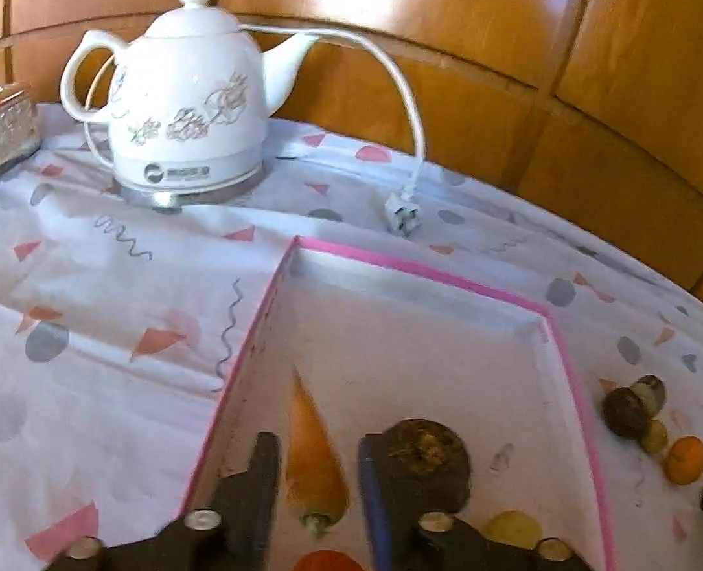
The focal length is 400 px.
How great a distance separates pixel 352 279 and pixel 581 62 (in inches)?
14.61

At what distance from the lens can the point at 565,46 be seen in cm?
33.5

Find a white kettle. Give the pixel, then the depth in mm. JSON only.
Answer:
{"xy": [184, 102], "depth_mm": 260}

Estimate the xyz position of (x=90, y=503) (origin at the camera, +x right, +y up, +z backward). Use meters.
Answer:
(-0.108, -0.088, -0.120)

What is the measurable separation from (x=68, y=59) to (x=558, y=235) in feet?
2.283

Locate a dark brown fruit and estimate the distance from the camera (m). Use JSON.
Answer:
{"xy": [427, 461], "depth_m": 0.146}

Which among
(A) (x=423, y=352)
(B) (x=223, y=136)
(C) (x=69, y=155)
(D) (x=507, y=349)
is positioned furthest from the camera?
(C) (x=69, y=155)

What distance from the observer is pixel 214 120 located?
27.7 cm

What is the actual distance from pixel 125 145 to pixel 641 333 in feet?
1.686

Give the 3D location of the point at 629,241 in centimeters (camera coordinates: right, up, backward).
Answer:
(38.4, 7.4, -45.1)

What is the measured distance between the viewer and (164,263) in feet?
0.791

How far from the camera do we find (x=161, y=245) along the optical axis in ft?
0.825

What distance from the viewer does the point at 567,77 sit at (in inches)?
13.98

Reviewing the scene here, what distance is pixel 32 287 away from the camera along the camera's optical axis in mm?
203

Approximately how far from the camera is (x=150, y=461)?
14.5cm

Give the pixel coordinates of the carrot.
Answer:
(313,461)

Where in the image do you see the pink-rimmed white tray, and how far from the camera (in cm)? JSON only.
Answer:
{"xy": [424, 272], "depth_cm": 25.8}

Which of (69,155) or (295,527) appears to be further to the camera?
(69,155)

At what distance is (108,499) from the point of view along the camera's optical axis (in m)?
0.125

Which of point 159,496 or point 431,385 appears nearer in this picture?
point 159,496

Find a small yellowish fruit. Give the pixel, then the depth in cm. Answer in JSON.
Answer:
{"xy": [514, 529], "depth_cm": 13.5}

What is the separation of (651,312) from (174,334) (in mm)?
513
